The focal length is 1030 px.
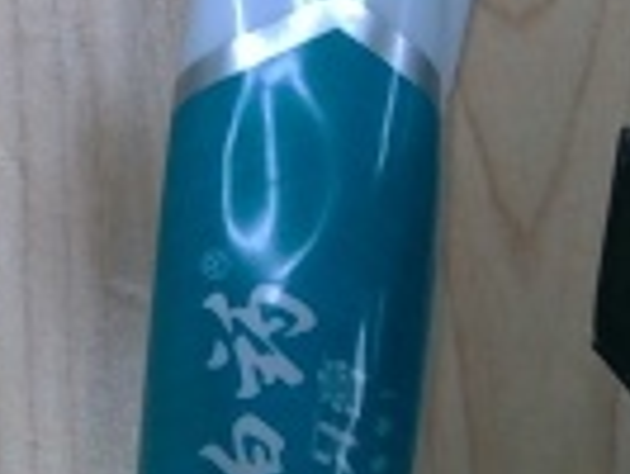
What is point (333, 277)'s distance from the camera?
119 millimetres

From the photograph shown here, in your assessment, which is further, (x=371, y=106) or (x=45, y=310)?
(x=45, y=310)

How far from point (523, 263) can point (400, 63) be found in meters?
0.037

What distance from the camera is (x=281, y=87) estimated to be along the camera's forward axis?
11.8 cm

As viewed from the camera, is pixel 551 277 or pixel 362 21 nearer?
pixel 362 21

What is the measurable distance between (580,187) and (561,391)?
0.027m

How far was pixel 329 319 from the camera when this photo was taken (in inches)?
4.69

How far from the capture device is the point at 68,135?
0.137 m

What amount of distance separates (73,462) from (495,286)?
6.3 centimetres

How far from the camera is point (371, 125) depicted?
119mm

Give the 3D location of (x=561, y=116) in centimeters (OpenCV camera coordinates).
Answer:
(3.2, -1.6, 13.9)

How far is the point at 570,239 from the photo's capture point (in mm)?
142

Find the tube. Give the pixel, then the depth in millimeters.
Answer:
[310, 163], 118 millimeters

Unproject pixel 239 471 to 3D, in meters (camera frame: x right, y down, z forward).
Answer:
(-0.009, 0.026, 0.119)

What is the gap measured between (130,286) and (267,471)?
3.5 centimetres

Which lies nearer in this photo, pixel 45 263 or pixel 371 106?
pixel 371 106

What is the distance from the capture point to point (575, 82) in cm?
13.9

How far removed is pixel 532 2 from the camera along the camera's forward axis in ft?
0.451
